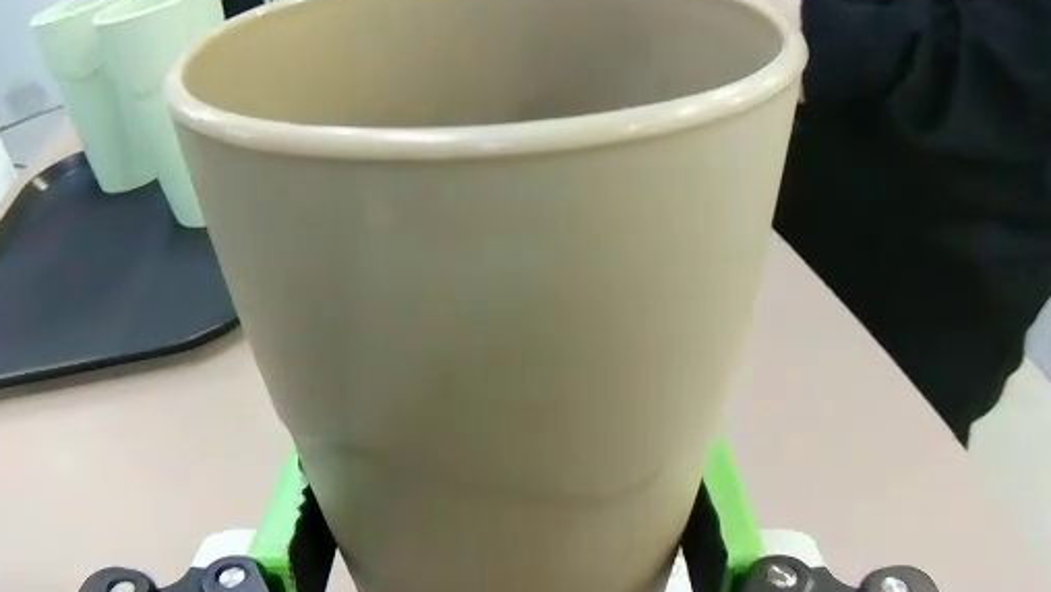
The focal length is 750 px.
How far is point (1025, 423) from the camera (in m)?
1.244
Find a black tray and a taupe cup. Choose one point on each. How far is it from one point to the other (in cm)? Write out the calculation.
Black tray: pixel (85, 280), depth ≈ 46.3 cm
Taupe cup: pixel (485, 187), depth ≈ 6.2 cm
Gap in the image plane ≈ 27.7 cm
Depth gap = 46.3 - 6.2 = 40.1 cm
Straight-line distance = √(gap in the image plane² + depth gap²) = √(27.7² + 40.1²) = 48.7 cm
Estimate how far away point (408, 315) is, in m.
0.071
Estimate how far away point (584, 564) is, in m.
0.101
